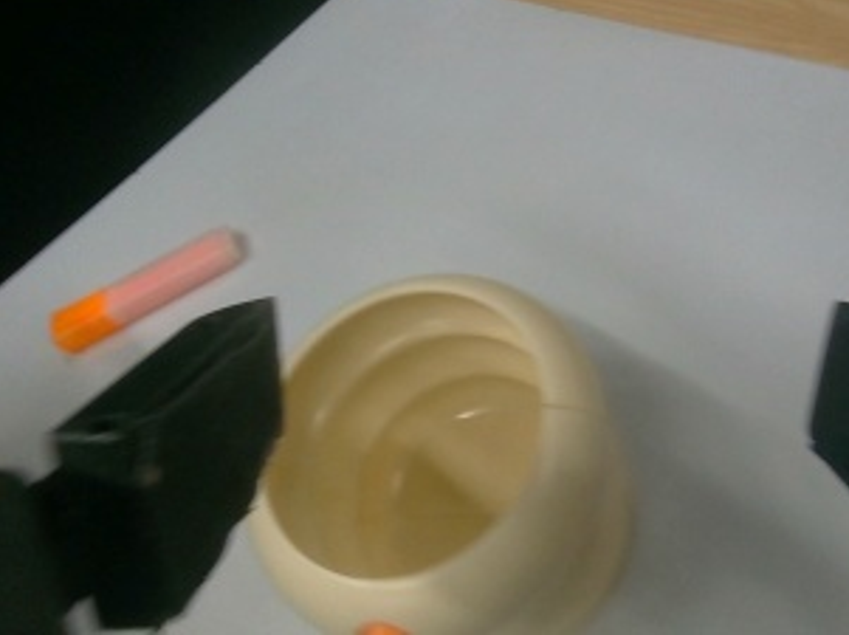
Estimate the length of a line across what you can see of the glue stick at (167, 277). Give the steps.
Actual size ≈ 11.5 cm
Opposite edges: (55, 338), (237, 241)
Size in pixels = √((237 − 55)² + (338 − 241)²) = 206 px
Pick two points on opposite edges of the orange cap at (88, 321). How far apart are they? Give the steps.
Actual size ≈ 3.3 cm
Opposite edges: (55, 338), (108, 311)
Size in pixels = √((108 − 55)² + (338 − 311)²) = 59 px
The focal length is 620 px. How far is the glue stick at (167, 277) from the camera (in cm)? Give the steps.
Depth = focal length × actual size / size in pixels = 620 × 11.5 / 206 = 34.6 cm
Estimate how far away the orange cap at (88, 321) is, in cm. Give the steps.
Depth = focal length × actual size / size in pixels = 620 × 3.3 / 59 = 34.7 cm
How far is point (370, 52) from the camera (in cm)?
43.7
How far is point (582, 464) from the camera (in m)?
0.145
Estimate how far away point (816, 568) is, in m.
0.198
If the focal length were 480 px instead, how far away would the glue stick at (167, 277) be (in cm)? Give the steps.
Depth = focal length × actual size / size in pixels = 480 × 11.5 / 206 = 26.8 cm
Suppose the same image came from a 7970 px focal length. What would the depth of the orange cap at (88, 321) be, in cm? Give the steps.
Depth = focal length × actual size / size in pixels = 7970 × 3.3 / 59 = 445.8 cm
